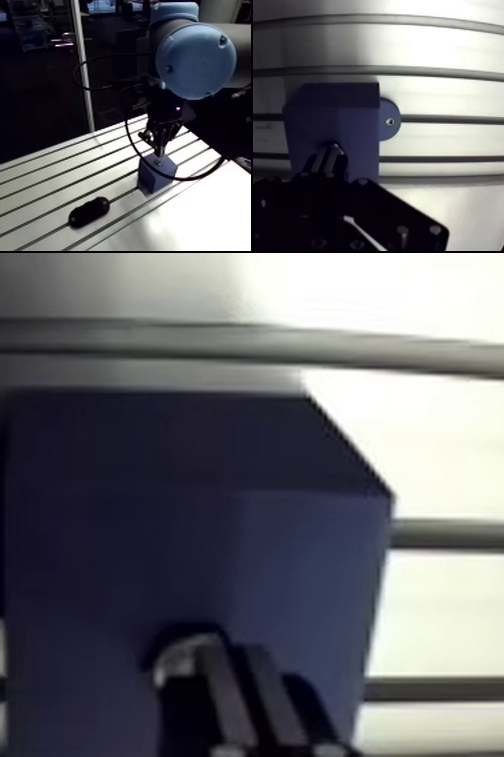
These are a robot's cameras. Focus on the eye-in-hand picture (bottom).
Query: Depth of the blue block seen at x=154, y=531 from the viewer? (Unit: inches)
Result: 7.4 in
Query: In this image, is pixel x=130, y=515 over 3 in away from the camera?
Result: yes
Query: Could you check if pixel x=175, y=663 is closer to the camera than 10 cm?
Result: no
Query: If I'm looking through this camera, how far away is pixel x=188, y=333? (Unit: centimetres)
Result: 25.2 cm
